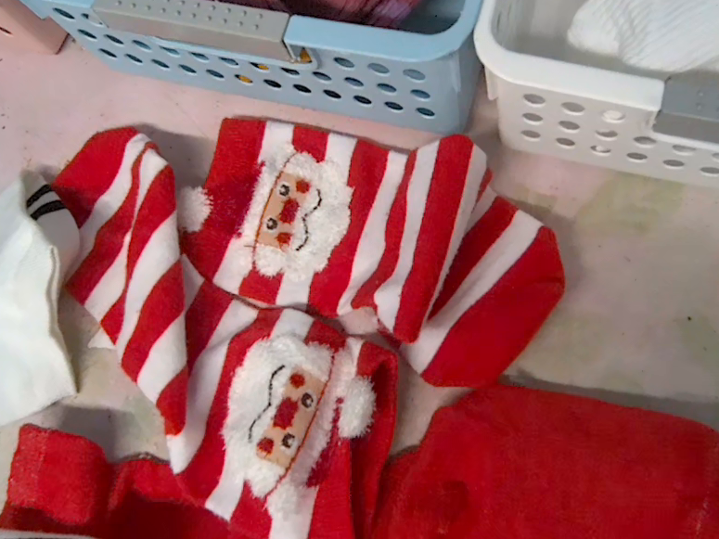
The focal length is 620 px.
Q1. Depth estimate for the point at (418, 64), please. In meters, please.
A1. 0.213

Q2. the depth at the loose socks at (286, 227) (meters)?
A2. 0.292

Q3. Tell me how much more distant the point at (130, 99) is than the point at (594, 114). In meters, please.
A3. 0.108

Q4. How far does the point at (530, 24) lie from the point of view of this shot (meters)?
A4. 0.291

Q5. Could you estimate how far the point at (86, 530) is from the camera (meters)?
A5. 0.270

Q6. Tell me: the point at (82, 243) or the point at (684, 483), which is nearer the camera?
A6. point at (684, 483)

